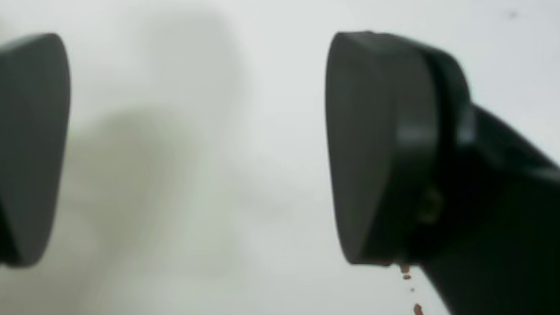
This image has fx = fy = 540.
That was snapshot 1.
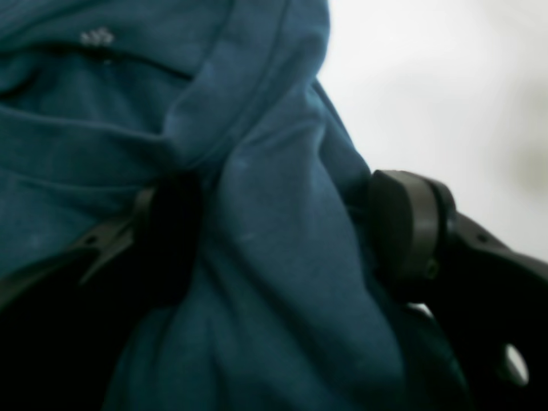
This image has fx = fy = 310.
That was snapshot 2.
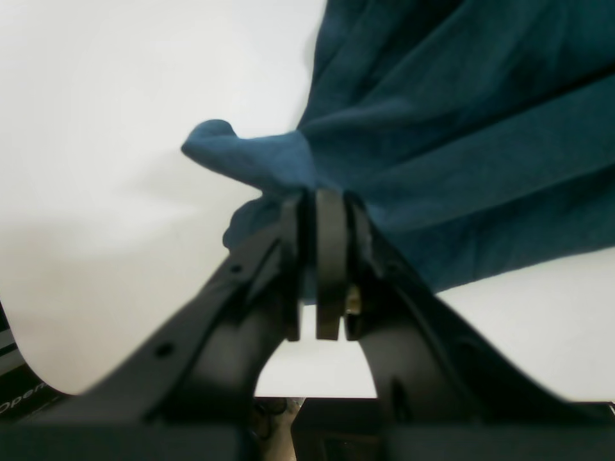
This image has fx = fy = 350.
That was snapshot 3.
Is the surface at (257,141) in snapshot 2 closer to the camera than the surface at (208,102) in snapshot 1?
Yep
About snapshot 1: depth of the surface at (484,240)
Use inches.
3.2 inches
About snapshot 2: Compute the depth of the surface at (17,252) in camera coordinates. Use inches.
3.9 inches
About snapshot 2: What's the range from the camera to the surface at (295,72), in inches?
4.0 inches
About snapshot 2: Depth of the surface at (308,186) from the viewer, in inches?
3.5 inches
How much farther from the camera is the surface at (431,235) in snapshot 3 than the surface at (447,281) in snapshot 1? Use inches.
2.3 inches
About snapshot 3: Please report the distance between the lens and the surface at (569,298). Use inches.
5.5 inches
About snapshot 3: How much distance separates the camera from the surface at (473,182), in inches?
5.3 inches
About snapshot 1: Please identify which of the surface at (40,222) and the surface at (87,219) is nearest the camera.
The surface at (40,222)
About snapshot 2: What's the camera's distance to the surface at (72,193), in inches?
4.1 inches
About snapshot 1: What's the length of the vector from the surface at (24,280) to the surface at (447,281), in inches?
5.5 inches
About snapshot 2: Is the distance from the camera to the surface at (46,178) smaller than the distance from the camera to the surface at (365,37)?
Yep
